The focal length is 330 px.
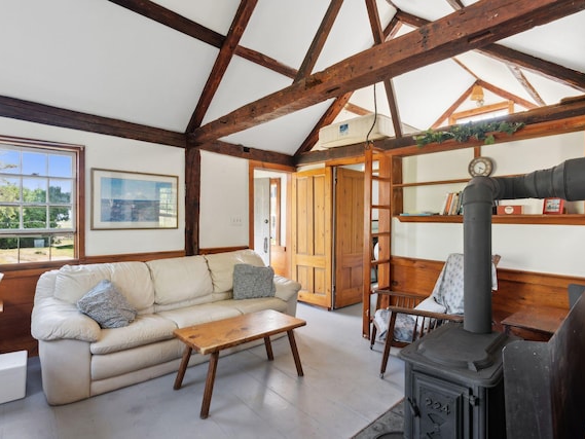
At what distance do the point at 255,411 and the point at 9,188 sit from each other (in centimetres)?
289

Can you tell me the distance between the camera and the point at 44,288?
288 centimetres

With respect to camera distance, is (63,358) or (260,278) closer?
(63,358)

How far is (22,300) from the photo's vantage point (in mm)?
3051

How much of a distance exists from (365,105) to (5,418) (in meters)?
4.80

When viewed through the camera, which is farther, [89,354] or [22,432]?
[89,354]

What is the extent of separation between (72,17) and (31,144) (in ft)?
3.90

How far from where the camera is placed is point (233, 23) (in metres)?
3.30

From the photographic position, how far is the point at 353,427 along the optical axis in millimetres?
2135

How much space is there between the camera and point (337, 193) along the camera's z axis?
195 inches

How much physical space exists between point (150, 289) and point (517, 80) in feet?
14.6

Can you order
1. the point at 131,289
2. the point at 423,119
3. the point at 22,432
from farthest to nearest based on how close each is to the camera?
the point at 423,119 → the point at 131,289 → the point at 22,432

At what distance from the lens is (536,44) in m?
2.70

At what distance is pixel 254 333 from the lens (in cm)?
252

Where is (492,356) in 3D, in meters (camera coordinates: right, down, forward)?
(1.02, 0.70, 1.69)

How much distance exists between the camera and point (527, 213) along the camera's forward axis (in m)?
3.12

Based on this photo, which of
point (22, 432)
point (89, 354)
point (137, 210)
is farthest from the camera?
point (137, 210)

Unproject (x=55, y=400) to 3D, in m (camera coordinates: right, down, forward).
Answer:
(-1.66, 1.26, 2.34)

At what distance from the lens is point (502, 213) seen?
3.21 metres

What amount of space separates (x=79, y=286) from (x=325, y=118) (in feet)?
12.1

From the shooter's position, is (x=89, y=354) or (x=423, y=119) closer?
(x=89, y=354)

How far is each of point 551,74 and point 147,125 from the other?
4.03 metres

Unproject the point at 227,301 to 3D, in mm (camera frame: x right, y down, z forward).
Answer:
(-704, 895, 3636)
